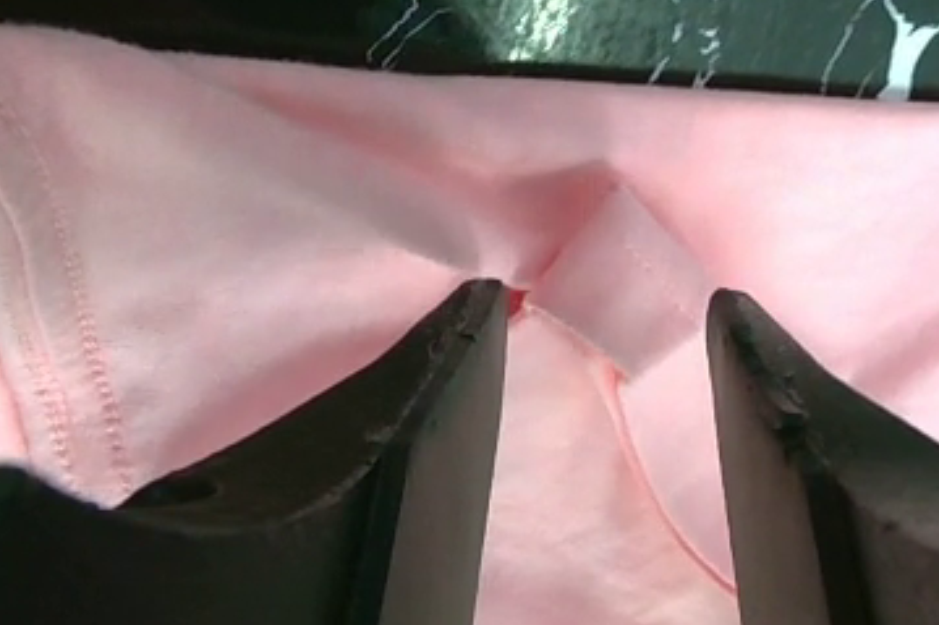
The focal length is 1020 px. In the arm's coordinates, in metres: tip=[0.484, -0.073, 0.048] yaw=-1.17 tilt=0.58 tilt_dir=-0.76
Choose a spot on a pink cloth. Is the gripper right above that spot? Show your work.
Pink cloth: at (77, 257)
Spot straight below the gripper: (531, 215)
Offset right in the image ≈ -0.064 m
Offset up in the image ≈ 0.019 m, ignoring height (the point only appears below the landing spot because of the viewpoint)
Image right, in the arm's axes = (cos(yaw), sin(yaw)) = (cos(-1.17), sin(-1.17)) = (0.390, -0.921)
Image up, in the arm's axes = (-sin(yaw), cos(yaw)) = (0.921, 0.390)
Move = offset right × image right + offset up × image up = -0.064 × (0.390, -0.921) + 0.019 × (0.921, 0.390) = (-0.007, 0.066) m
Target = tip + move = (0.484, -0.073) + (-0.007, 0.066) = (0.477, -0.007) m
Length of the move = √((-0.007)² + 0.066²) = 0.066 m
Lined up (within 0.02 m)? 0.066 ≥ 0.02, so no
